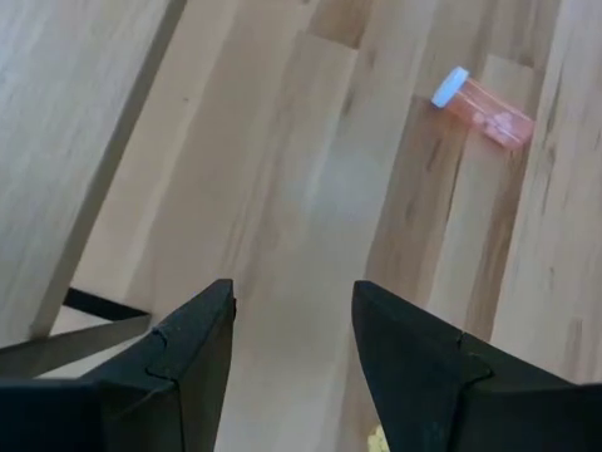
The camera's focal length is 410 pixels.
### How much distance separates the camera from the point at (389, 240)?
265 millimeters

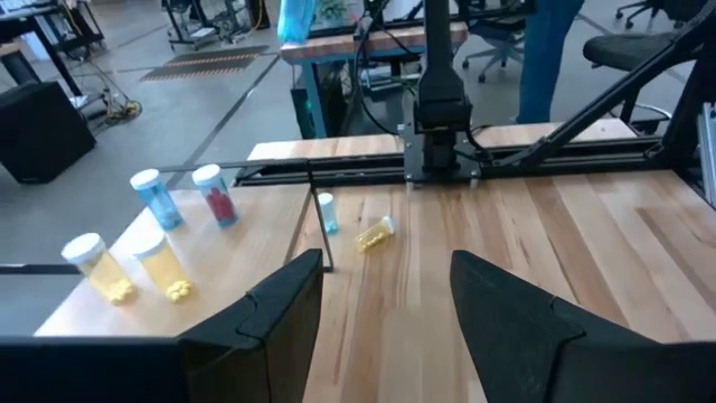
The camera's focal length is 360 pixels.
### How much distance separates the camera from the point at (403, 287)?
461 millimeters

